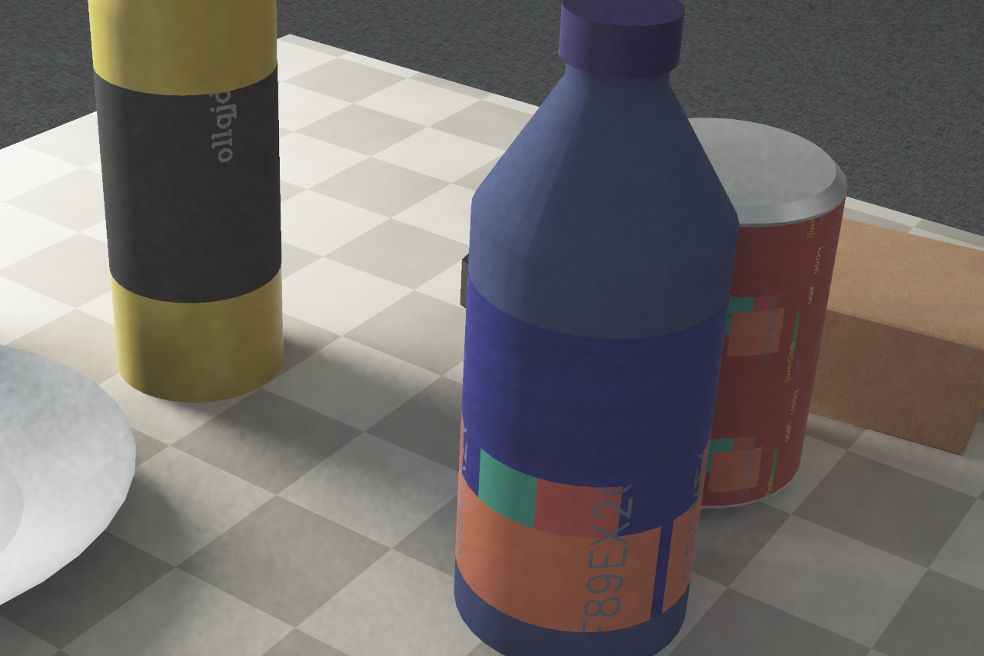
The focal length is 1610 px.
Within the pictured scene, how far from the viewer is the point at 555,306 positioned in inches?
15.66

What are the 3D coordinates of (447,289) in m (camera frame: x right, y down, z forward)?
(-0.018, -0.015, 0.646)

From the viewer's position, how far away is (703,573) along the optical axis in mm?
495

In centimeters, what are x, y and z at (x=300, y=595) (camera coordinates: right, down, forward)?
(-5.7, 7.9, 47.7)

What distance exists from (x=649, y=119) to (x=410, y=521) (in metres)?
0.18

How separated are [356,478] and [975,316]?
0.720 feet

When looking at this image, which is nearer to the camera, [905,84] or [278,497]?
[278,497]

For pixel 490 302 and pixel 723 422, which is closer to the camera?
pixel 490 302

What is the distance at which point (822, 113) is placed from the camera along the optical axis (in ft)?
9.05

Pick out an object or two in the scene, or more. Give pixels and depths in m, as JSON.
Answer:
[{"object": "bottle", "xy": [592, 352], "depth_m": 0.401}]

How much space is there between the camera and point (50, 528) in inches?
19.01

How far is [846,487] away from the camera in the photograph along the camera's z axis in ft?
1.77

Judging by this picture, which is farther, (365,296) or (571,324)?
(365,296)

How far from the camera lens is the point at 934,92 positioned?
9.418 feet

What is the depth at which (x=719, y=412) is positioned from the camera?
1.639ft

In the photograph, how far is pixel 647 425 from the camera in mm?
415

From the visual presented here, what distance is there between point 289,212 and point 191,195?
0.17 meters

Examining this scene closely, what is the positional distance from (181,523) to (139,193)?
0.358 ft
